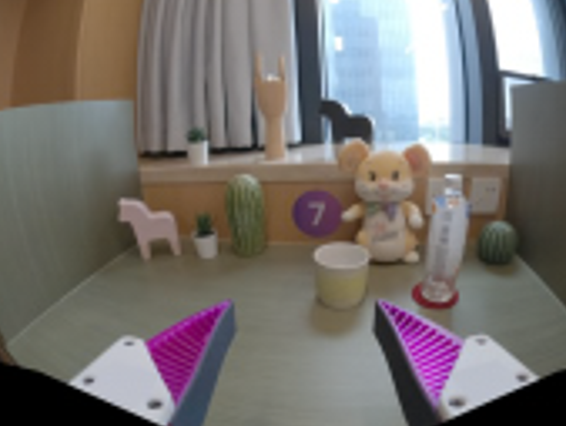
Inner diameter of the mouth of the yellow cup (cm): 8.8
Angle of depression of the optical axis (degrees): 18
